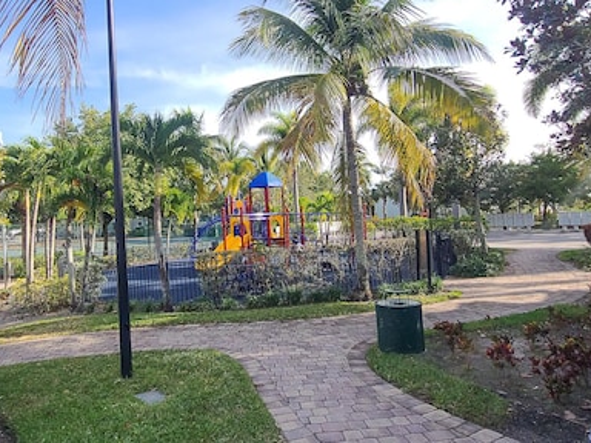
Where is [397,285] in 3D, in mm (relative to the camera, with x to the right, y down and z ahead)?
(2303, 1468, 11661)

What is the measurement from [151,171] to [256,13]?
4476 millimetres

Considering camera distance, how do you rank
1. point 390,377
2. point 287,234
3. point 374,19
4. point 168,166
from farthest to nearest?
point 287,234 → point 168,166 → point 374,19 → point 390,377

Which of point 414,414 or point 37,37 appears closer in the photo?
point 37,37

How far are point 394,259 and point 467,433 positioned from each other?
881cm

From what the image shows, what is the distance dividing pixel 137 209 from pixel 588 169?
17451 mm

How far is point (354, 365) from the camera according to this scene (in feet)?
19.5

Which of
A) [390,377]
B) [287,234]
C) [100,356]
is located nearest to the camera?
[390,377]

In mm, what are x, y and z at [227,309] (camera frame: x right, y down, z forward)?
(-1510, 1923, 10600)

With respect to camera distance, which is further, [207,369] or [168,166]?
[168,166]

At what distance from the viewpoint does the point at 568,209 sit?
51624mm

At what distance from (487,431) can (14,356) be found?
667 cm

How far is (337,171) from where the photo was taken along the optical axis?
11.5 metres

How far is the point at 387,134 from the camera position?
10.2 metres

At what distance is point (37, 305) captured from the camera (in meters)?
12.2

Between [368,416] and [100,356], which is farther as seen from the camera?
[100,356]

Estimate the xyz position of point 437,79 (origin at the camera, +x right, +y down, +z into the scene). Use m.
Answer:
(2.64, -2.69, 9.66)

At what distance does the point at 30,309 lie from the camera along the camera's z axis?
12.2 metres

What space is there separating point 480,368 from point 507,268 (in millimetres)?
10930

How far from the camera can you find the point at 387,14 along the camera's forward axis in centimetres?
937

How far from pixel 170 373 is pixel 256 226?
1644 cm

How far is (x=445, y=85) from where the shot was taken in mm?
9615

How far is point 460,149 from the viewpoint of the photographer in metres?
17.4
